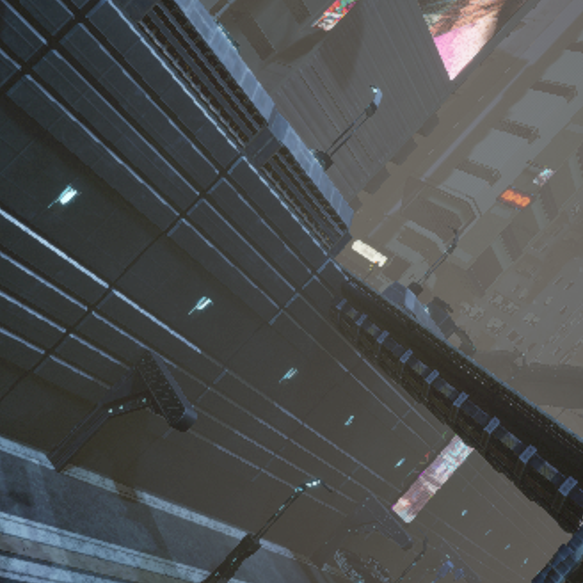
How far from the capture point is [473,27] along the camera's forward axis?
39.0 m

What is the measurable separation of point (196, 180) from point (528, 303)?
66.0 meters

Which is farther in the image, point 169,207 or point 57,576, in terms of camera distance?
point 169,207

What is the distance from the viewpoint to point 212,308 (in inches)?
828

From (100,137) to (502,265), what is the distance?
51298 mm

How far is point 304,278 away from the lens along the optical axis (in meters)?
22.4

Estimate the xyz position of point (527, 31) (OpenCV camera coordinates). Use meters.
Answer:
(27.66, -30.54, 64.74)

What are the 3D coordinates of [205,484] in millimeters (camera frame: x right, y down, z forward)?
(-3703, 8367, 25171)

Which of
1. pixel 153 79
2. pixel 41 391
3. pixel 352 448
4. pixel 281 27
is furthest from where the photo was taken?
pixel 281 27

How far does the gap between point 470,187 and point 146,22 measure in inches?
1842

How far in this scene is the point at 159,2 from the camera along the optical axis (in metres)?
15.6

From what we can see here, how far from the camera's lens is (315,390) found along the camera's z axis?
26163mm

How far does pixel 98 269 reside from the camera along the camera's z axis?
18.0 meters

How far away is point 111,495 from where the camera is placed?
69.3ft

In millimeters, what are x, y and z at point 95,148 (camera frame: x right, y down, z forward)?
(-5476, -4029, 16092)

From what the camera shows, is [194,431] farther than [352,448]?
No

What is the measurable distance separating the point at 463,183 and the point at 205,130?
45448 mm

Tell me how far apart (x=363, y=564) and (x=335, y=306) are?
17.7 metres

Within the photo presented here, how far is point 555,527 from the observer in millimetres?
53055

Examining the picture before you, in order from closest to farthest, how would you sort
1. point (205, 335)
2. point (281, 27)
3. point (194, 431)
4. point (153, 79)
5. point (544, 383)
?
point (153, 79) < point (205, 335) < point (194, 431) < point (281, 27) < point (544, 383)

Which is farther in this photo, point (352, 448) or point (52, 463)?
point (352, 448)

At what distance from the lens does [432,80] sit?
35562 millimetres

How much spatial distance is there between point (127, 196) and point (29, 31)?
4.96m
